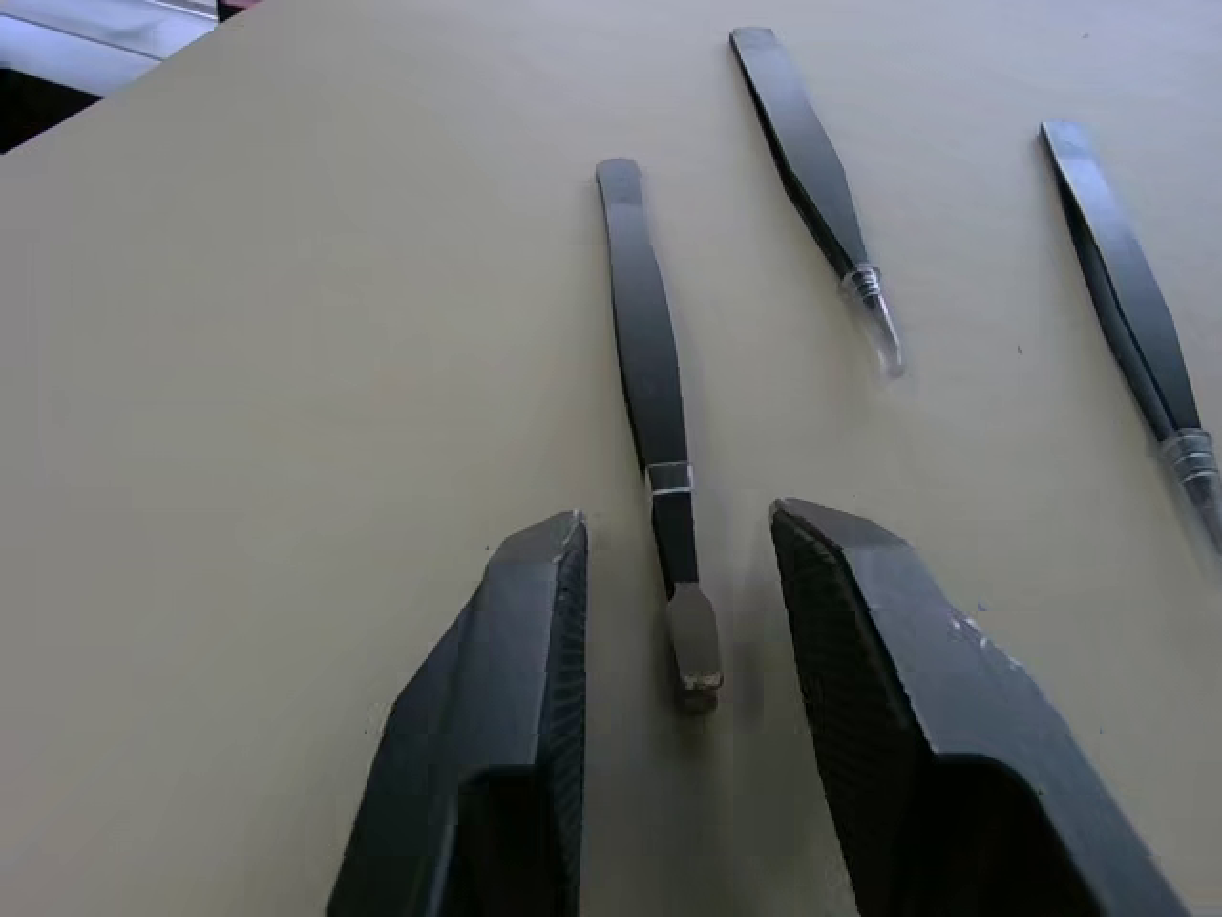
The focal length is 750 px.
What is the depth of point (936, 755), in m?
0.055
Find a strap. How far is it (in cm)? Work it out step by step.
Location: (1135, 316)
Edges: (1090, 287), (1146, 265)
Size in the image = √((1146 − 1090)² + (287 − 265)²) = 60 px
Actual size ≈ 1.1 cm
Distance from the camera = focal length × actual size ÷ size in the image = 750 × 1.1 ÷ 60 = 13.8 cm
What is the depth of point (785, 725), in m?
0.090
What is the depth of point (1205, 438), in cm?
11.2
